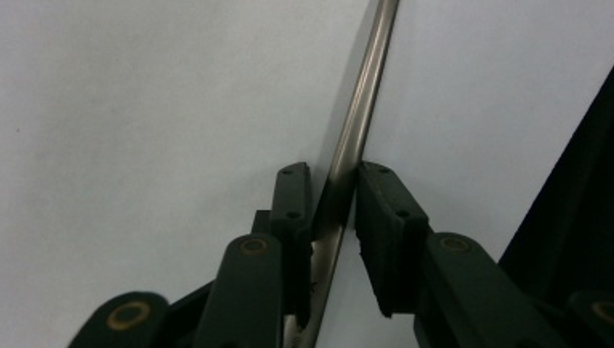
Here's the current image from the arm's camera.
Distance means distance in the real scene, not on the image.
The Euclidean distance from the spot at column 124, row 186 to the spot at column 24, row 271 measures 4 centimetres.
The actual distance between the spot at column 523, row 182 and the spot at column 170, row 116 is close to 11 centimetres.
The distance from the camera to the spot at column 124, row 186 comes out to 11 centimetres.
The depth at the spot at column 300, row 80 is 10 centimetres.
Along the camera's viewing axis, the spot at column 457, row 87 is 10 centimetres out.
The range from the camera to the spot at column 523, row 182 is 11 centimetres.
